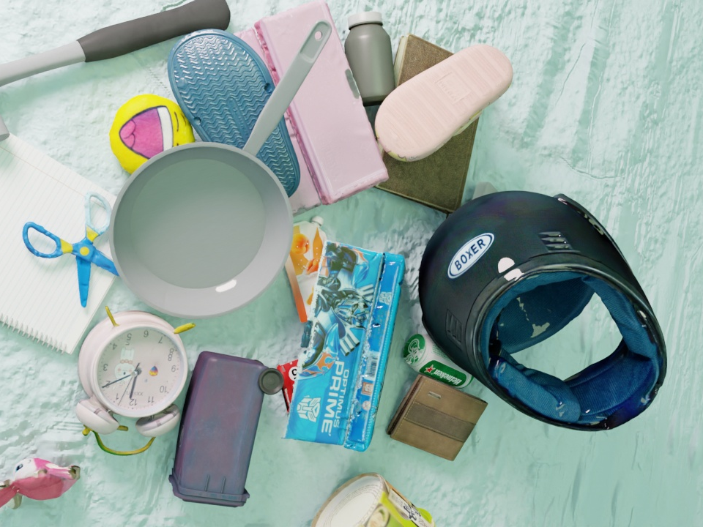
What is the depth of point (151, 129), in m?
0.723
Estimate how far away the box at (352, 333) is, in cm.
82.4
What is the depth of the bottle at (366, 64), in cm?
84.9
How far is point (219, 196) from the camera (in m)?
0.703
